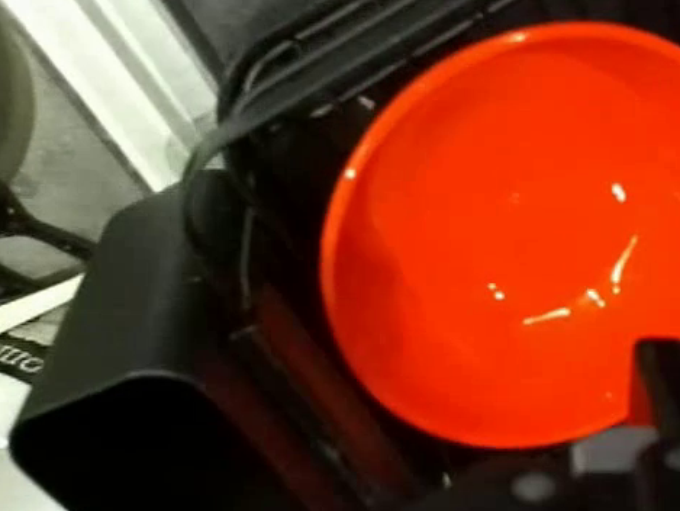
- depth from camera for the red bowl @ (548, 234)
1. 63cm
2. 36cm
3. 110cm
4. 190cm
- 2
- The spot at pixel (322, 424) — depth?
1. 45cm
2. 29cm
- 2
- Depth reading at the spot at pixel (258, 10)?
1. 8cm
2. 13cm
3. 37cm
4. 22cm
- 3
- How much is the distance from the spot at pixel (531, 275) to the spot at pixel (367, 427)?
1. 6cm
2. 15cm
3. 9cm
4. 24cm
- 3
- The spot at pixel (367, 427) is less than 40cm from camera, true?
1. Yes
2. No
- 1
